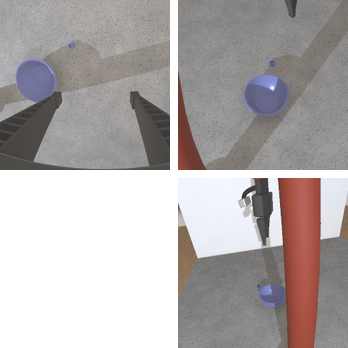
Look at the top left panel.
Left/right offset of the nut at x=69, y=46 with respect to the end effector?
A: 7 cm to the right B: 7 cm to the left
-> B
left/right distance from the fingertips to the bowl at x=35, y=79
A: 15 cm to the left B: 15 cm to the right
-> A
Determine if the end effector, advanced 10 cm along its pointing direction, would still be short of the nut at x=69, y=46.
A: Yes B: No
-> A
